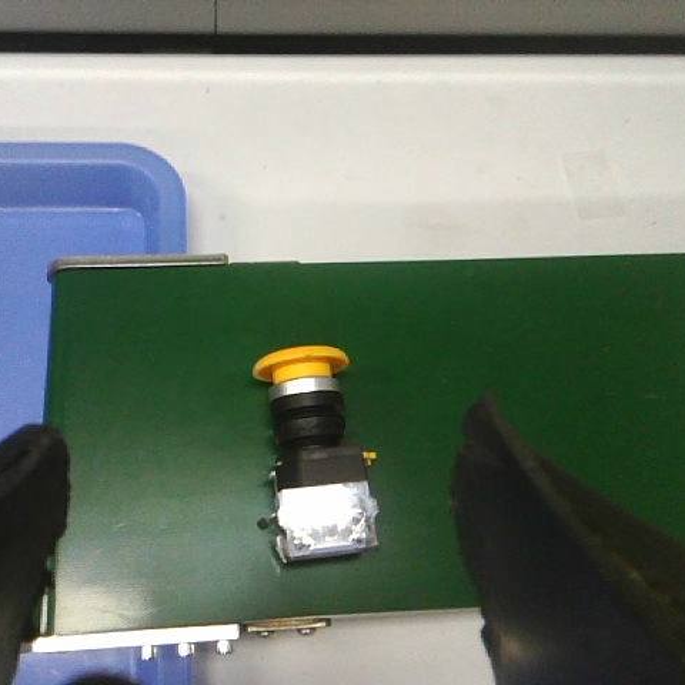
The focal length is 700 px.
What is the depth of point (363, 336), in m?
0.30
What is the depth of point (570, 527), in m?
0.08
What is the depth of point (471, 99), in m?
0.45
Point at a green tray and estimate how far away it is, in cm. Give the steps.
Location: (600, 356)
Endpoints: (384, 262), (391, 609)
Span in the image = √((391 − 384)² + (609 − 262)²) = 347 px
Physical span ≈ 14.4 cm
Distance from the camera = focal length × physical span / span in the image = 700 × 14.4 / 347 = 29.0 cm
